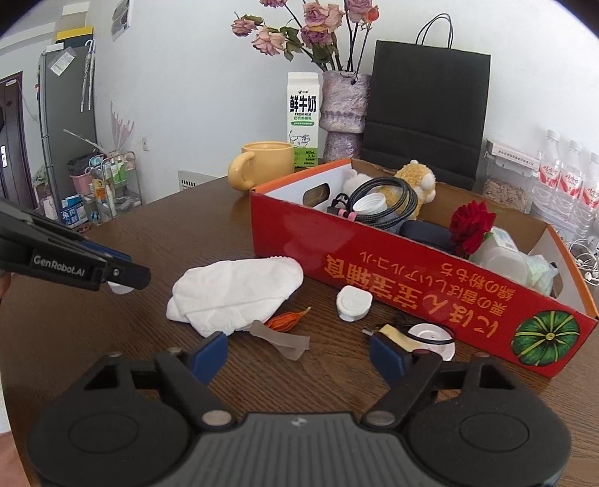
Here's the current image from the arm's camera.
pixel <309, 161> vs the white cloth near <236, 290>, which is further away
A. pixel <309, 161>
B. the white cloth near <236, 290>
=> A. pixel <309, 161>
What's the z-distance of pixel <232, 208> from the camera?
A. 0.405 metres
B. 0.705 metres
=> A. 0.405 metres
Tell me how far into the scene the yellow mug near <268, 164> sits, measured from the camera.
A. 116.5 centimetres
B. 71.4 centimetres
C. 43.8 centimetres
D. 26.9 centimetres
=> C. 43.8 centimetres
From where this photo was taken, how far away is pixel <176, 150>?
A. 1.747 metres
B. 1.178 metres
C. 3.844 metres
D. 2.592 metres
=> B. 1.178 metres
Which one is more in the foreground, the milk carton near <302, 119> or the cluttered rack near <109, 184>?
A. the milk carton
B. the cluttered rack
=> A. the milk carton
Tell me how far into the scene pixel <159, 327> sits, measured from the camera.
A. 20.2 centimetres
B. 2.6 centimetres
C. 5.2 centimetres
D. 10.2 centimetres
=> A. 20.2 centimetres
